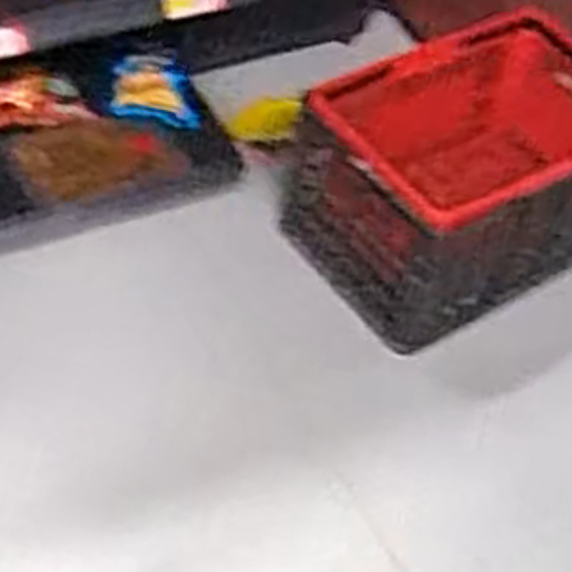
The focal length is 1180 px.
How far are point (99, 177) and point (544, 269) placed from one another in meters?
0.744

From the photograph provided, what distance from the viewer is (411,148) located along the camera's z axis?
1.892 meters

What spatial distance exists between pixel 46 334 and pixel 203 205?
0.335 metres

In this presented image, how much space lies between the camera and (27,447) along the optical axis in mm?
1797

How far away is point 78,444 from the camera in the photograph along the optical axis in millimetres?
1815

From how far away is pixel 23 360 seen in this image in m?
1.860

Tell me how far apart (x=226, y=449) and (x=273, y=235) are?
35.8 cm

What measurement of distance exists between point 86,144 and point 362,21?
620 mm

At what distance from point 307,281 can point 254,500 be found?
36.8cm

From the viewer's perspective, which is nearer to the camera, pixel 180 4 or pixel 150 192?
pixel 180 4

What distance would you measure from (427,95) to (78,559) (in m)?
0.903

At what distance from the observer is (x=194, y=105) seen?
6.754ft

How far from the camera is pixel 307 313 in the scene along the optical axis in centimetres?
191.8

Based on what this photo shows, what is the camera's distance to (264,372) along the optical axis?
1893mm

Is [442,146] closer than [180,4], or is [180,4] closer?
[180,4]

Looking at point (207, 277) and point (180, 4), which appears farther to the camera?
point (207, 277)

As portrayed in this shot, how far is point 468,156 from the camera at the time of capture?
6.435ft

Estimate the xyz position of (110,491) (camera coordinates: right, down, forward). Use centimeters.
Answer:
(-26.9, 31.6, 178.9)

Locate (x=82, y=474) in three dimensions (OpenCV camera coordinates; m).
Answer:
(-0.314, 0.291, 1.795)

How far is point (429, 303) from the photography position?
6.243 ft

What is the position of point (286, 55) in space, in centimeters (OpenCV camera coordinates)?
(0.0, -44.0, 229.9)
